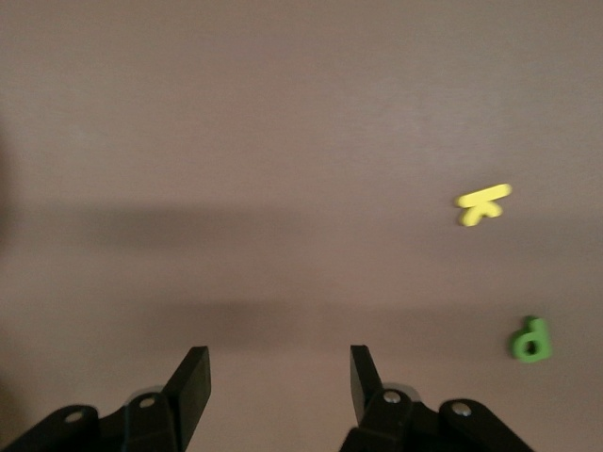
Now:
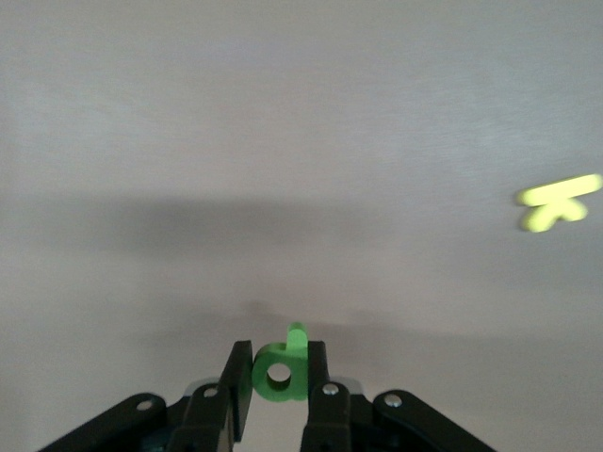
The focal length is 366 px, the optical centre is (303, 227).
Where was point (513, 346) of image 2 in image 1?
[458, 310]
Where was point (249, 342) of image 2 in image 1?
on the gripper
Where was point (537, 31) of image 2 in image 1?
[461, 84]
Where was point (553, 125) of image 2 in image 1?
[476, 149]
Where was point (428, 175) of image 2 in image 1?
[391, 188]
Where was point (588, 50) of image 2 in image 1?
[495, 97]
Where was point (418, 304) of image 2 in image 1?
[389, 284]
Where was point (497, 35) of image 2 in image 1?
[435, 86]
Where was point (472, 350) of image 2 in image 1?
[429, 316]
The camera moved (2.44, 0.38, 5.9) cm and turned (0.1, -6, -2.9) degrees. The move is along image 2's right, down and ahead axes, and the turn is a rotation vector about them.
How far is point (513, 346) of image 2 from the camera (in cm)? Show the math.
Match in image 1: (458, 310)
Lens distortion: small
Corrected for the turn = (458, 310) rotated by (-0.1, 6, 2.9) degrees = (501, 324)
Parallax in y = 324 - 346 = -22 px
Pixels from centre = 324 - 227 = 97 px
Depth = (focal length * move down - pixels from centre * move ahead) / parallax = (366 * 0.38 - 97 * 5.9) / (-22) = (139.08 - 572.3) / (-22) = -433.22 / (-22) = 19.7 cm
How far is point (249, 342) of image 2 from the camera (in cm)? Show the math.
Match in image 1: it moves with the camera, so can't triangulate
Estimated depth ≈ 15.5 cm
